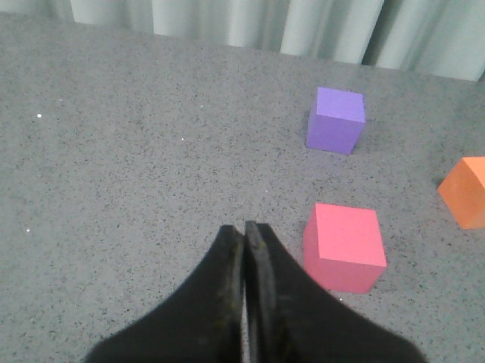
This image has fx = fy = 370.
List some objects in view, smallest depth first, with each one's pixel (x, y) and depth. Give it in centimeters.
1. pink cube: [344, 249]; 33.4 cm
2. orange cube: [462, 190]; 43.4 cm
3. purple cube: [336, 119]; 46.5 cm

